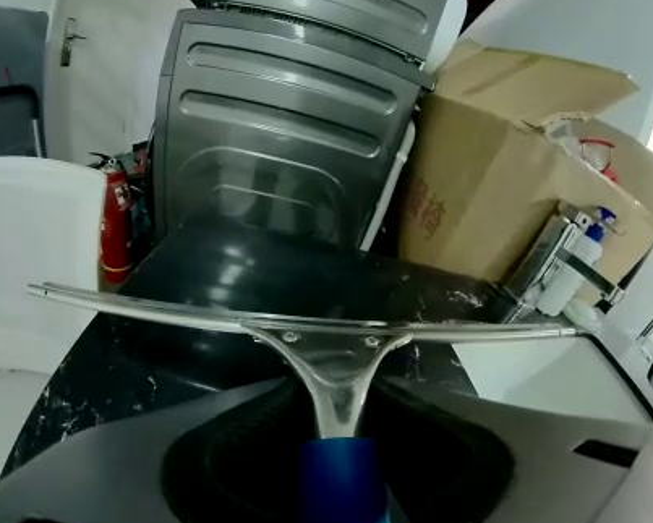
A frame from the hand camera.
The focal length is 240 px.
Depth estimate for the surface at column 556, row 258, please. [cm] about 29cm
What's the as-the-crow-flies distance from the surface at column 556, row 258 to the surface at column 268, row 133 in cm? about 56cm
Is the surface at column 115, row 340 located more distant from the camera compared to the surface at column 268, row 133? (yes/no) no
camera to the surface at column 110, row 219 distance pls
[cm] about 69cm
